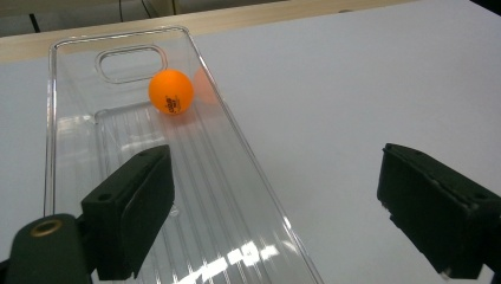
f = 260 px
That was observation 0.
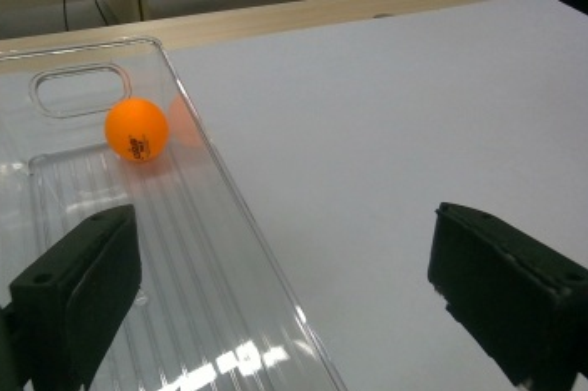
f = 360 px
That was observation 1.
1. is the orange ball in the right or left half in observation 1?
left
